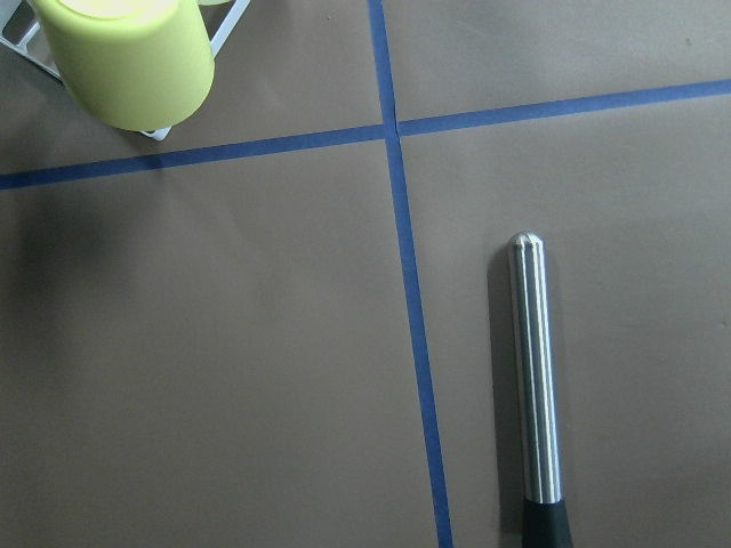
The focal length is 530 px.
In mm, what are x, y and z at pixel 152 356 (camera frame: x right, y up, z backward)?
(-143, -53, -355)

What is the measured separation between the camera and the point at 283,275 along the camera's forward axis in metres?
0.35

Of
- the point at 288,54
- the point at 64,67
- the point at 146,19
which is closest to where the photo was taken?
the point at 146,19

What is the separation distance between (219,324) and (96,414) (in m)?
0.10

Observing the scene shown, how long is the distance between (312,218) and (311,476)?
0.570 ft

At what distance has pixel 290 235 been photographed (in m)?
0.35

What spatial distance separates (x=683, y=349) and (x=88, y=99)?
384 mm

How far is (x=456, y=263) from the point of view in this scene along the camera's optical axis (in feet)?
1.17

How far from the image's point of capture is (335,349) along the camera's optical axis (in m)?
0.36

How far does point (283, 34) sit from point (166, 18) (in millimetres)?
161

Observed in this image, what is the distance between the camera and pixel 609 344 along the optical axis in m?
0.36

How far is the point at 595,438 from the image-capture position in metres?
0.36

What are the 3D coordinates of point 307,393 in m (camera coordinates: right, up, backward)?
(-0.039, -0.078, -0.357)

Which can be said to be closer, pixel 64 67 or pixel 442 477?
pixel 64 67

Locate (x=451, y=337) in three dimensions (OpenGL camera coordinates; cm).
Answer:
(5.7, -4.1, -35.7)

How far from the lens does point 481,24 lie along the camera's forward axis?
0.35 m

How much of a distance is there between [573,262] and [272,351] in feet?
0.69

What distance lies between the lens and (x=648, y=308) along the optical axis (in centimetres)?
35.7

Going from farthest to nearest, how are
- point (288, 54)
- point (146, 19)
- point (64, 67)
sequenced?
point (288, 54) → point (64, 67) → point (146, 19)

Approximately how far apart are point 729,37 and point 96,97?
15.36 inches

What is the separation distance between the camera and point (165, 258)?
0.35 metres

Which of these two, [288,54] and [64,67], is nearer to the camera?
[64,67]

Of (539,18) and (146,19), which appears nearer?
(146,19)
